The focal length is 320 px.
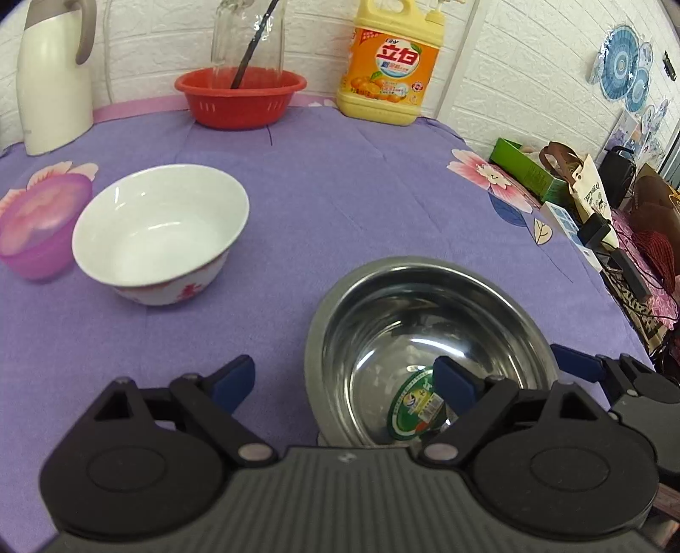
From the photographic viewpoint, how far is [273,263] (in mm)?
221

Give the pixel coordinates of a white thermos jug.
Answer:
(53, 81)

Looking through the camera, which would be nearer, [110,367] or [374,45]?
[110,367]

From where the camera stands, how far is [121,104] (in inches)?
14.47

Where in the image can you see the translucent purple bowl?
(41, 226)

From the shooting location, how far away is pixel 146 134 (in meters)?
0.322

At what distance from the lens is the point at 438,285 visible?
191mm

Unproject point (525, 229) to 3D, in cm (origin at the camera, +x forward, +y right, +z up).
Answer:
(34.4, 21.3, 6.5)

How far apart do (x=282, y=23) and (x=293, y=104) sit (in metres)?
0.165

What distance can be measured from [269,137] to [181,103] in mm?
207

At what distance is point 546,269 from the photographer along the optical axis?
0.990 ft

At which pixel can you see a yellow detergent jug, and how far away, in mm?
(391,68), 412 mm

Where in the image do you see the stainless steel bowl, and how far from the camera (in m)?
(429,336), 0.196 m

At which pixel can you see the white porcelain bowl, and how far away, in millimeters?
[160,234], 194 millimeters

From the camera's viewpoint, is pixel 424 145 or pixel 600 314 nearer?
pixel 600 314

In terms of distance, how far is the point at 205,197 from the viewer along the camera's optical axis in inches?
7.77

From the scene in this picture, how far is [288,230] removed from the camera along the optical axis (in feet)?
0.817

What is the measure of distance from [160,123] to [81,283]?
305 mm

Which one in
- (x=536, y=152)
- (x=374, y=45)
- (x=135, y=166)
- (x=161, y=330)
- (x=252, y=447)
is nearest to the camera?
(x=252, y=447)

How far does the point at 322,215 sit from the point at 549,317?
0.750ft

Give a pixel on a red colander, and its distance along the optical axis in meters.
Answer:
(240,98), 0.314 meters

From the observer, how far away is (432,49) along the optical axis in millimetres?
396

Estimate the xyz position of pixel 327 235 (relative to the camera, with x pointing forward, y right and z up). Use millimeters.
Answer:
(256, -19, 38)
